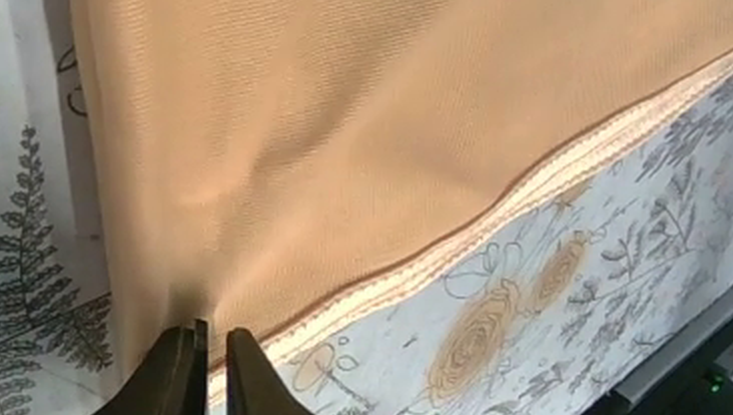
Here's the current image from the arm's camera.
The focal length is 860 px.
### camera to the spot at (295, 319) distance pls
approx. 17.3 centimeters

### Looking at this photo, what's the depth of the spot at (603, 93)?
approx. 24.0 centimeters

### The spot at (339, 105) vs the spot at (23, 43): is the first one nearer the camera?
no

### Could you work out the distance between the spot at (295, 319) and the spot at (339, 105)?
approx. 4.7 centimeters

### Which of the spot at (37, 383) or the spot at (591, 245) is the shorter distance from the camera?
the spot at (37, 383)

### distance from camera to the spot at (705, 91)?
approx. 29.1 centimeters

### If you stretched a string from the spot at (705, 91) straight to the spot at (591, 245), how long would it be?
approx. 5.9 centimeters

